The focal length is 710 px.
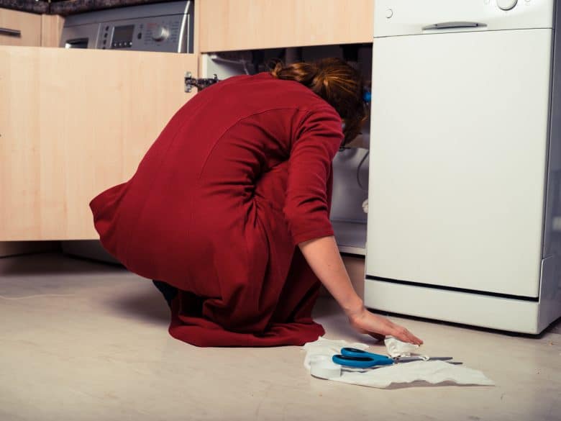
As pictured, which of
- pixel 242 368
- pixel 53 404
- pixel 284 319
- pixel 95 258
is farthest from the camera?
pixel 95 258

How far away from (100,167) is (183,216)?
27.6 inches

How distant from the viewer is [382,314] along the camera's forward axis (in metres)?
1.87

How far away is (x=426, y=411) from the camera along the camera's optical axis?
1182 mm

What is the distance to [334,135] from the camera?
58.4 inches

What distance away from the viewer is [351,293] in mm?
1417

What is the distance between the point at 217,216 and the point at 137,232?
0.69 feet

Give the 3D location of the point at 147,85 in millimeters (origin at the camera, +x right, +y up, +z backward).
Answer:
(-388, 364, -2086)

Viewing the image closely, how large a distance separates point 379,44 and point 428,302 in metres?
0.65

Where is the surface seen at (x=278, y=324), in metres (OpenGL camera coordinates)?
(0.00, -0.26, -1.60)

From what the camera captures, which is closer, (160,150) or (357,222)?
(160,150)

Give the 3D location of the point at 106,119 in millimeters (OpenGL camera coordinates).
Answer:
(-509, 264, -2080)

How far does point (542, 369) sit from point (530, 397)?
0.19 meters

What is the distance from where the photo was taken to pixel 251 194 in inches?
60.6

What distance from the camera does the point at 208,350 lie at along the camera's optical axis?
1.50 meters

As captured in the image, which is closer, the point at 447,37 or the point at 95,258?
the point at 447,37

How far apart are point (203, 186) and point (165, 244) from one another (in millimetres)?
149

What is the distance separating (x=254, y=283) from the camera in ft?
4.82

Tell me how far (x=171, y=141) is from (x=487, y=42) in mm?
749

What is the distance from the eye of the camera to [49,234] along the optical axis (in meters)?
2.10

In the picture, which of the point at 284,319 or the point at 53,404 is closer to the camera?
the point at 53,404

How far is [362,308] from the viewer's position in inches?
56.2

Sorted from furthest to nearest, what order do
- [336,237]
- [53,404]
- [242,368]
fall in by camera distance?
[336,237]
[242,368]
[53,404]
